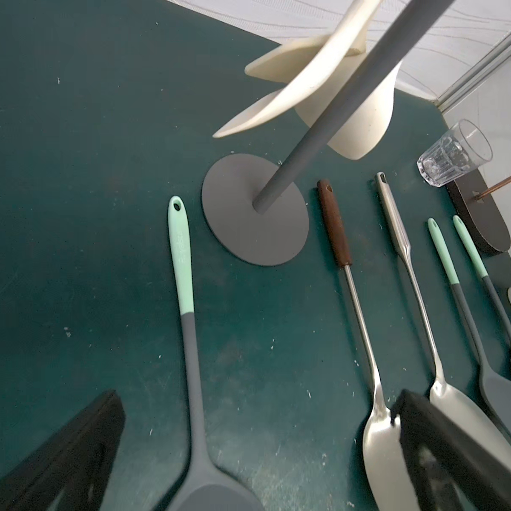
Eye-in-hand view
gripper advance to level with the mint-handled spatula seen at [209, 490] (centimetres) = 5.3
end effector lateral offset to the mint-handled spatula seen at [209, 490] (centimetres) = left: 3.8
wrist frame vert delta from the gripper's centerline to the mint-handled spatula seen at [209, 490] (centimetres) = down: 16.4
